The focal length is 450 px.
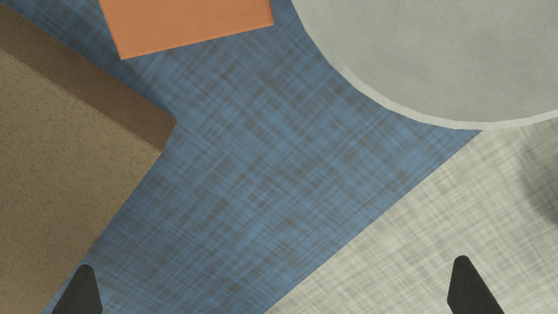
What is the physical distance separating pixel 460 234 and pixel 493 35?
0.369ft

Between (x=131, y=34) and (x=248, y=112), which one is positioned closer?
(x=131, y=34)

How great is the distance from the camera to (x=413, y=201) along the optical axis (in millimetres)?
236

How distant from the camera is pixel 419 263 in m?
0.255

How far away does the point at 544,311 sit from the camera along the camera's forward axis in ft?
0.899

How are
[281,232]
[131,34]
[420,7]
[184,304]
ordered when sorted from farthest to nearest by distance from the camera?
[184,304], [281,232], [420,7], [131,34]

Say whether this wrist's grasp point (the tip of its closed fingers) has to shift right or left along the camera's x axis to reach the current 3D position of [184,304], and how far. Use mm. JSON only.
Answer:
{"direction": "left", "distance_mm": 54}

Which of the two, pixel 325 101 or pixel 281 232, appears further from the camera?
pixel 281 232

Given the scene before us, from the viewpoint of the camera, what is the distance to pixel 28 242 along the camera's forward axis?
19.6 centimetres

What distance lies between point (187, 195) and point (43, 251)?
6.9 cm

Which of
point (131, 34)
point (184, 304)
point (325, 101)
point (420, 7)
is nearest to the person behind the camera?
point (131, 34)

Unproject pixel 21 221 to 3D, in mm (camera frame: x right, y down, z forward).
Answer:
(-110, 27, 191)

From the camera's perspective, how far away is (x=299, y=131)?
0.215 meters

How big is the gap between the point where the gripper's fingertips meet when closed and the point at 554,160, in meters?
0.171

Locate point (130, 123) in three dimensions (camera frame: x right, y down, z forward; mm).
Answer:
(-60, -13, 179)

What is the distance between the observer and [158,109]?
205 mm

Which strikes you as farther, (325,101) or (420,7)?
(325,101)

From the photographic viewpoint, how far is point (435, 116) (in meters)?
0.158

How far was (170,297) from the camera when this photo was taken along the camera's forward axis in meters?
0.259

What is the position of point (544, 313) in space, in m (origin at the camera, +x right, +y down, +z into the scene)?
(0.163, 0.096, 0.275)

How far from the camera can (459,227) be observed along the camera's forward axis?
244mm

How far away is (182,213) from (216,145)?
4.4cm

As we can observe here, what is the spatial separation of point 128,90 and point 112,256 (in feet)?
0.324

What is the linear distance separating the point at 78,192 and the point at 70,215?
0.041 feet

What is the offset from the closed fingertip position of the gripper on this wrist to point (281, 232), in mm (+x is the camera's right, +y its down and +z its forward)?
(2, 2, 103)

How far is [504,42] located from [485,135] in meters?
0.054

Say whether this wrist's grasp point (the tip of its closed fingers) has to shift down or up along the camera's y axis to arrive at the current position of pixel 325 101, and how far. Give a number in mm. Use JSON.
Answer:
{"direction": "up", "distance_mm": 65}
